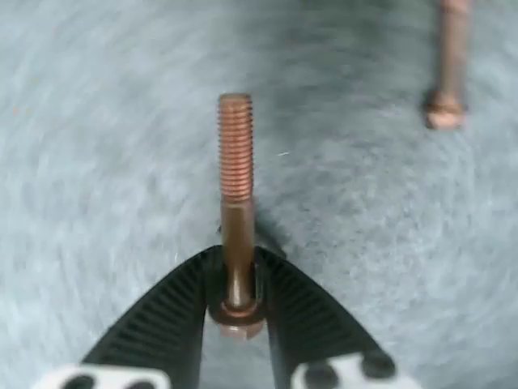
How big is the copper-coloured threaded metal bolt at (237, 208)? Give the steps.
Real size ≈ 6.7 cm
Edges: (235, 94), (239, 309)
Apparent size = √((239 - 235)² + (309 - 94)²) = 215 px
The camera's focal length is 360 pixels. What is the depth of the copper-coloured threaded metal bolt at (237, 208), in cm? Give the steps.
Distance = focal length × real size / apparent size = 360 × 6.7 / 215 = 11.2 cm
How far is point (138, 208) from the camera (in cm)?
18.8
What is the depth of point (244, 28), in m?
0.157
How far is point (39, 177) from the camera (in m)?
0.180
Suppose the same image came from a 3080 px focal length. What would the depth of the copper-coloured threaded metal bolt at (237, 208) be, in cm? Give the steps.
Distance = focal length × real size / apparent size = 3080 × 6.7 / 215 = 96.0 cm
